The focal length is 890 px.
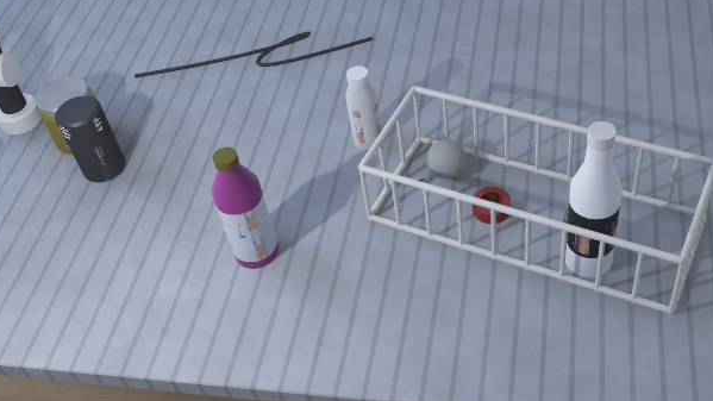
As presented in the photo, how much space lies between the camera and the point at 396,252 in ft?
3.912

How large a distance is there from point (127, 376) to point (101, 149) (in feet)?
1.185

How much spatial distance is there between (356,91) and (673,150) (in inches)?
17.06

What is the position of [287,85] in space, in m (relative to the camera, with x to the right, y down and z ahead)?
(-0.112, -0.188, 1.454)

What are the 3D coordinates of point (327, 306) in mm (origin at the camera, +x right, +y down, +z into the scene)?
(-37, 136, 1149)

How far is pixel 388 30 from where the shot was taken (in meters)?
1.516

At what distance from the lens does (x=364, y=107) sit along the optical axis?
126.7cm

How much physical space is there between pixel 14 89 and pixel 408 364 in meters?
0.784

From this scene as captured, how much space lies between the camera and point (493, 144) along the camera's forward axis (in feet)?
4.278

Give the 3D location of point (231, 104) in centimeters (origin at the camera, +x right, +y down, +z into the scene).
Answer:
(-20.1, -15.5, 143.9)

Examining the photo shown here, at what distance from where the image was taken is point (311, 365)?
1092mm

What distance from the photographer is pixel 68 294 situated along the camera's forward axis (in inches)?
47.96

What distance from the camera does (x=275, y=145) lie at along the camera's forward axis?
136.1 centimetres

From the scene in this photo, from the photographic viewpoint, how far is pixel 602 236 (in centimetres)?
103.0

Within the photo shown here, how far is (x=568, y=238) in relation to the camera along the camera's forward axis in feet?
3.622
